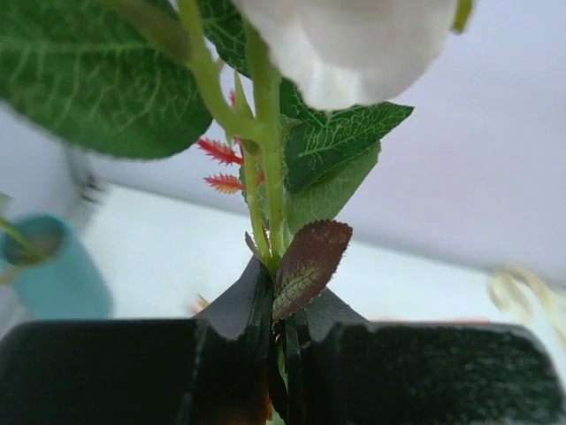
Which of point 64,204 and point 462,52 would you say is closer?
point 462,52

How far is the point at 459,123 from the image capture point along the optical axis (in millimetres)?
500

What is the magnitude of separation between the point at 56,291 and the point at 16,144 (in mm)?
247

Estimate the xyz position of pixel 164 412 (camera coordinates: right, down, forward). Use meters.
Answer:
(-0.010, 0.016, 0.028)

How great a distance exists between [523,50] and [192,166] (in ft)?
1.695

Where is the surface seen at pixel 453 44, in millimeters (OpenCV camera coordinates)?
(203, -209, 415)

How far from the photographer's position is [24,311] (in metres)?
0.520

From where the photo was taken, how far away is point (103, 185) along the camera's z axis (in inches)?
26.74

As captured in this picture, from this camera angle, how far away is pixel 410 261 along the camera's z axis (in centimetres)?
74.8

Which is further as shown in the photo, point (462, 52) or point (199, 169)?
point (199, 169)

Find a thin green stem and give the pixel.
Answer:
[266, 195]

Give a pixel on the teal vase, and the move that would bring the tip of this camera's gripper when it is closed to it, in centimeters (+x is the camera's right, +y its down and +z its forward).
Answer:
(54, 270), offset (-23.5, 3.6, 20.2)

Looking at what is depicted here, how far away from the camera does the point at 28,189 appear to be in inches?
21.23

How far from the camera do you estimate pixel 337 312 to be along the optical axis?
81 millimetres

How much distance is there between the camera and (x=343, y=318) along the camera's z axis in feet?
0.252

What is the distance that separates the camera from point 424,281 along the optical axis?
726mm

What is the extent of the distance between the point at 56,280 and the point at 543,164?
0.689 m

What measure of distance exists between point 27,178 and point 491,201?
0.772 metres
